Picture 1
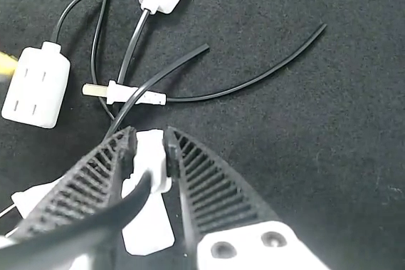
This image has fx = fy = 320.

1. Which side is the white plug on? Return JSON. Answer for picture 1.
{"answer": "left"}
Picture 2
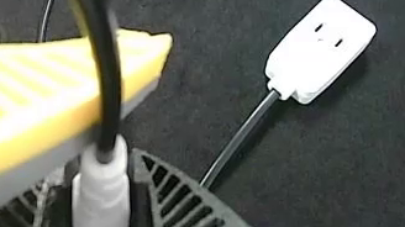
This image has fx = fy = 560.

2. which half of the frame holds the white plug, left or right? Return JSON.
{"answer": "right"}
